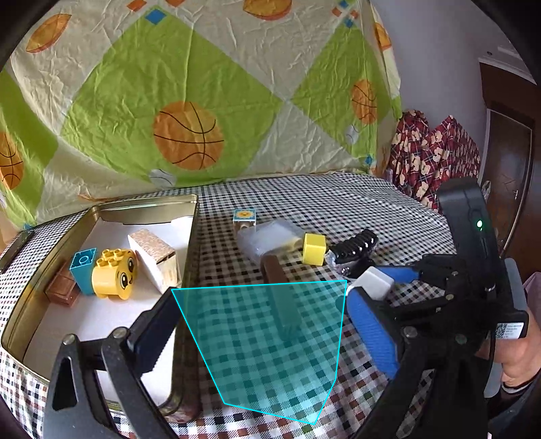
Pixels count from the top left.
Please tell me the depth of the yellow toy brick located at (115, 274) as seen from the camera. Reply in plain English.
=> About 15.3 cm from the camera.
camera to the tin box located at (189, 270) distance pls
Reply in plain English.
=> Roughly 17.0 cm from the viewpoint.
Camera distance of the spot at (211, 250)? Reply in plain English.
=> Its depth is about 26.6 cm.
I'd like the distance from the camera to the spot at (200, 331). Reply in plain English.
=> I'd estimate 15.9 cm.
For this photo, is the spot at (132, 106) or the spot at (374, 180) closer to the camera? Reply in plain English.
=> The spot at (132, 106), it seems.
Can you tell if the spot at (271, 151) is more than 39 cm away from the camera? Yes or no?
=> yes
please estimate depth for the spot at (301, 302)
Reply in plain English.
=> It's about 19.5 cm away.
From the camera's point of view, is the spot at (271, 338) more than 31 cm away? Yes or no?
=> no
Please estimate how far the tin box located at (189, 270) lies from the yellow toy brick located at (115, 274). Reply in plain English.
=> Best guess: 7.6 cm.
